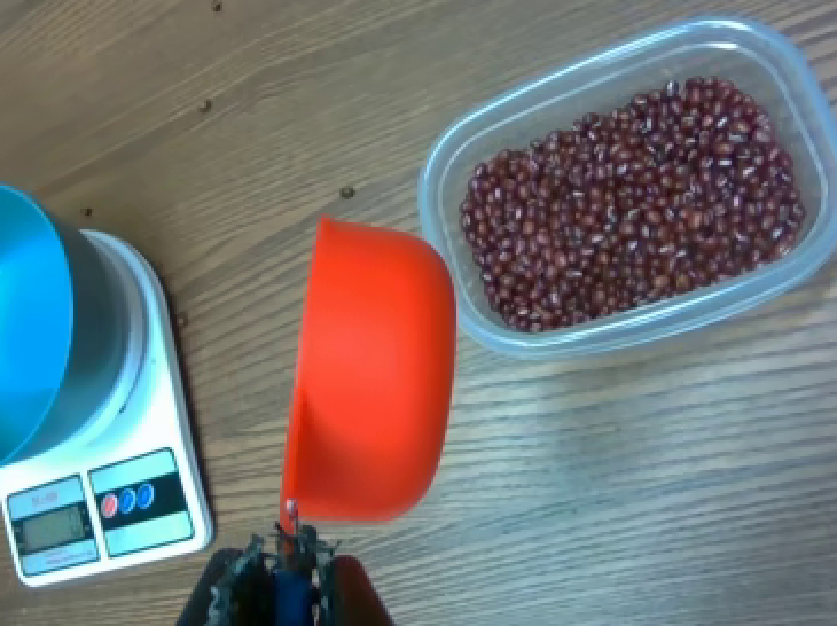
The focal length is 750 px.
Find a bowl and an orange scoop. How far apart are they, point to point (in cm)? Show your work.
Bowl: at (716, 47), depth ≈ 29.8 cm
Orange scoop: at (358, 413), depth ≈ 10.9 cm
Difference in the image plane ≈ 20.0 cm
Depth difference = 29.8 − 10.9 = 18.9 cm
Straight-line distance = √(difference in the image plane² + depth difference²) = √(20.0² + 18.9²) = 27.5 cm
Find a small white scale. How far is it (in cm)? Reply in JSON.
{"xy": [104, 510], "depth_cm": 45.9}
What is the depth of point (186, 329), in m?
0.473
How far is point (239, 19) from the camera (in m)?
0.487
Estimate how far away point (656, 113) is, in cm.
32.4
